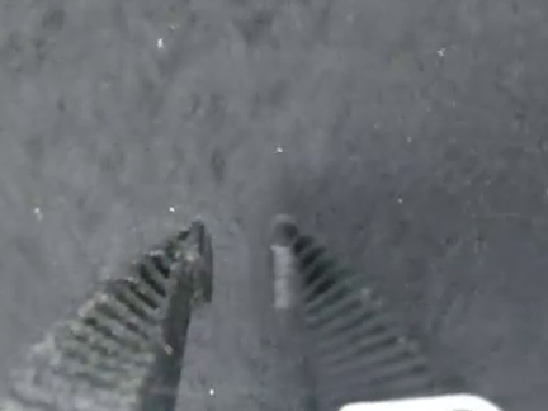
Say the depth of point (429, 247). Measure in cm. 14.5 centimetres
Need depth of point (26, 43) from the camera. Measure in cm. 14.2 centimetres
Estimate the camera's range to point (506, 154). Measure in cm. 13.9 centimetres
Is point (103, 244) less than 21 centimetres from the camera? Yes
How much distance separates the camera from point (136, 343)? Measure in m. 0.095 metres
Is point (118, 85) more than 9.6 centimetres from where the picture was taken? Yes
